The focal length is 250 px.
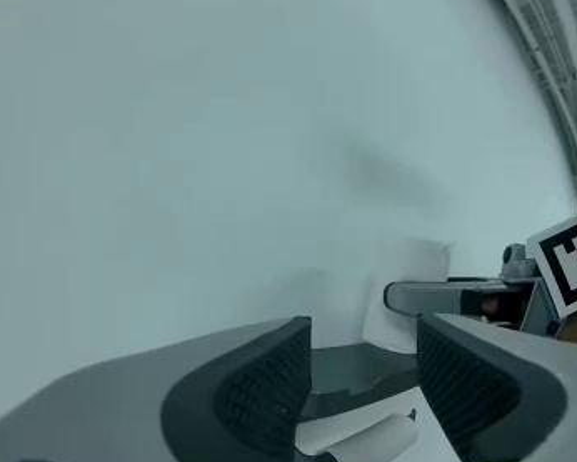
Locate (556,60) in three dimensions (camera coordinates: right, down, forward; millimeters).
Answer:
(1821, -1182, 842)

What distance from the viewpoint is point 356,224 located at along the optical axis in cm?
29.5

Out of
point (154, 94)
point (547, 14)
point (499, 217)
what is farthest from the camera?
point (547, 14)

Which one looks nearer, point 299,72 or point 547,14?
point 299,72

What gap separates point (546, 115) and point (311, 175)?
2.14 meters

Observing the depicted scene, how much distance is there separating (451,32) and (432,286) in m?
0.69

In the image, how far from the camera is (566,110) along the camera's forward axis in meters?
1.07

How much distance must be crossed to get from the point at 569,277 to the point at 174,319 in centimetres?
29.8

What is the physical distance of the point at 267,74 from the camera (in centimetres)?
24.3

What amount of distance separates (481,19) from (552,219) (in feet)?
3.95

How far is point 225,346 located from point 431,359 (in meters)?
0.08

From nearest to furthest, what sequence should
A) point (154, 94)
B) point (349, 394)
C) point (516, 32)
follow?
point (349, 394)
point (154, 94)
point (516, 32)

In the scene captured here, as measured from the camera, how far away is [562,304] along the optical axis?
100mm

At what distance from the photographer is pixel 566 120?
1.36 meters

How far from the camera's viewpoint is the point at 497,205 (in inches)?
19.88

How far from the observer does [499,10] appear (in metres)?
0.76

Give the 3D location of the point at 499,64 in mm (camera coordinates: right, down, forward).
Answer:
(800, -658, 616)

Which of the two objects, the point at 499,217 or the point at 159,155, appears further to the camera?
the point at 499,217

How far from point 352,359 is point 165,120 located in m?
0.28

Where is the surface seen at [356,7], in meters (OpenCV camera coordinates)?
(0.082, -0.350, 0.292)

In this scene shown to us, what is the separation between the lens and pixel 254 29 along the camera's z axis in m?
0.23

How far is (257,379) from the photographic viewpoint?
0.274 feet

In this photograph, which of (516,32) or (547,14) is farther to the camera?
(516,32)
